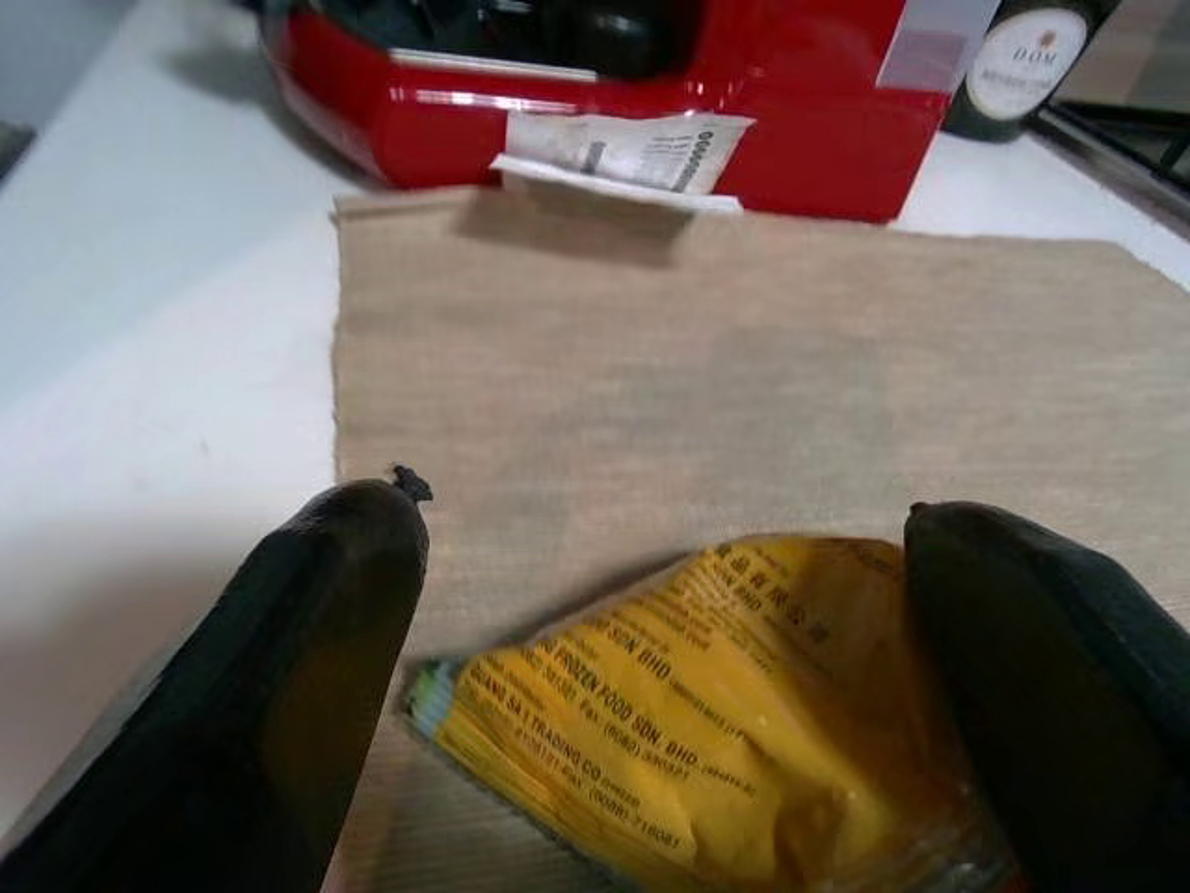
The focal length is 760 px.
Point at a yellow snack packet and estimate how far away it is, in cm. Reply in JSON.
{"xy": [744, 745], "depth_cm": 9.2}
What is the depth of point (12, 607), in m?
0.14
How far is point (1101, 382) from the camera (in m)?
0.25
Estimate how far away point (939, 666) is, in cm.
9.0
